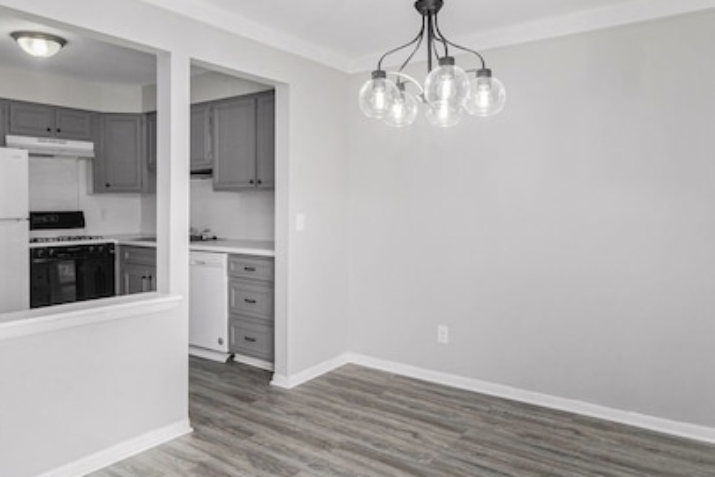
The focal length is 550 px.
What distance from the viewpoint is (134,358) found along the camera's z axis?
9.46 feet

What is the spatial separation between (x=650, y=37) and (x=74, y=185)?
16.3 feet

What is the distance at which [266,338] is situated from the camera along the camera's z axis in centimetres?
416

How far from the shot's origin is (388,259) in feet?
14.0

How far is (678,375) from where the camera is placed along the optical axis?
10.6 feet

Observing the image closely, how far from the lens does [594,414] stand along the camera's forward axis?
3491 millimetres

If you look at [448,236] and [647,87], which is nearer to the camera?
[647,87]

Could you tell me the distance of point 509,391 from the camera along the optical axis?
3792 millimetres

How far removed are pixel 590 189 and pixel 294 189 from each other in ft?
6.35

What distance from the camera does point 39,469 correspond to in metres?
2.48

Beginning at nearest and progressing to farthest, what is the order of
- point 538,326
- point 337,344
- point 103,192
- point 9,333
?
point 9,333 → point 538,326 → point 337,344 → point 103,192

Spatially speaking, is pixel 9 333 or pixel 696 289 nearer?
pixel 9 333

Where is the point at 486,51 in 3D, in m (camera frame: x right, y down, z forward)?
(0.88, -1.28, 3.73)

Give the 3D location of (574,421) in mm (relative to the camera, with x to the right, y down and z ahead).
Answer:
(1287, 1082, 3418)

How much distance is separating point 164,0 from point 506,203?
2.45 m

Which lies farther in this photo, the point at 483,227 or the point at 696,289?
the point at 483,227

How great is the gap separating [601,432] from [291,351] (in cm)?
200

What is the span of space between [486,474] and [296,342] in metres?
1.68

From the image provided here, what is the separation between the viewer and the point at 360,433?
3.19 metres

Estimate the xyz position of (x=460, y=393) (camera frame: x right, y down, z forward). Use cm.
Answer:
(70, 106, 388)

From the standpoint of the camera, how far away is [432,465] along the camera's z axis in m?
2.85

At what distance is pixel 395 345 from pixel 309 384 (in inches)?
28.9

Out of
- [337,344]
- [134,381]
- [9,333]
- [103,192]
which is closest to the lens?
[9,333]
